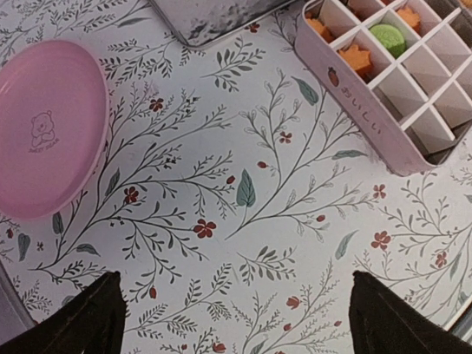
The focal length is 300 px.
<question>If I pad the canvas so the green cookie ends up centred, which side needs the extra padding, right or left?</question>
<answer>Right.</answer>
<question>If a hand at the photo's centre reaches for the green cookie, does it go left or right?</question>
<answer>Right.</answer>
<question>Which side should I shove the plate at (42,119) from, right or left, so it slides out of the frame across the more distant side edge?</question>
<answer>Left.</answer>
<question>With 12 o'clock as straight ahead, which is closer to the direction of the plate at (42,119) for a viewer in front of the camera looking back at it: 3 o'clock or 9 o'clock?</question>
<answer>3 o'clock.</answer>
